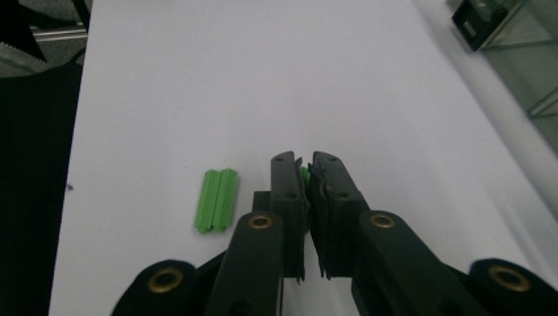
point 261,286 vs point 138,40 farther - point 138,40
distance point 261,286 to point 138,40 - 16.1 centimetres
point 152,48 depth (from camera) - 15.8 centimetres
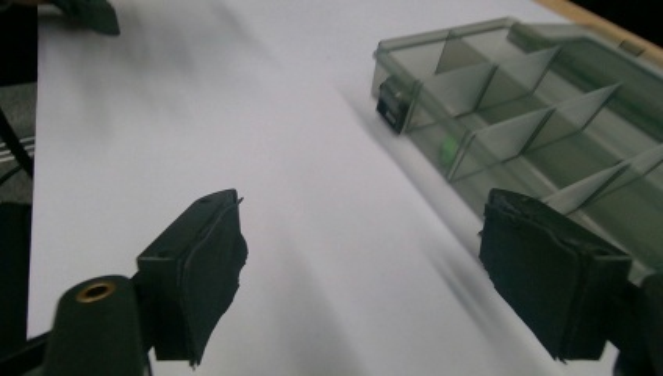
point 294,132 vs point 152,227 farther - point 294,132
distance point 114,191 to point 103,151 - 3.7 centimetres
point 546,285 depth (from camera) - 7.1 centimetres
